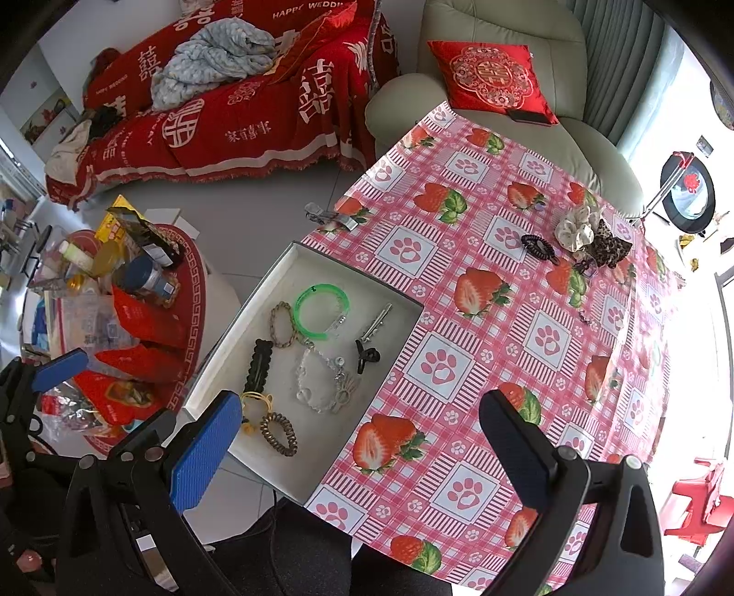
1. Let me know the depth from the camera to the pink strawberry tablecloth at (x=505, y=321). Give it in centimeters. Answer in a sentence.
The estimated depth of the pink strawberry tablecloth at (x=505, y=321) from the camera is 36.1 cm.
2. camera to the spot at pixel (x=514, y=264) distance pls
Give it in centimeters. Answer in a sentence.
Measured from the camera, the spot at pixel (x=514, y=264) is 38.8 cm away.
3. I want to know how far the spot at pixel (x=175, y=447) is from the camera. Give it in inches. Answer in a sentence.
Along the camera's viewing axis, the spot at pixel (x=175, y=447) is 2.6 in out.
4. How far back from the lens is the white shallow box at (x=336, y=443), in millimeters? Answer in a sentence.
From the viewpoint of this photo, the white shallow box at (x=336, y=443) is 320 mm away.
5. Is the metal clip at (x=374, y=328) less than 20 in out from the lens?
Yep
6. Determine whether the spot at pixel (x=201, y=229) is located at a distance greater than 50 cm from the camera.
Yep
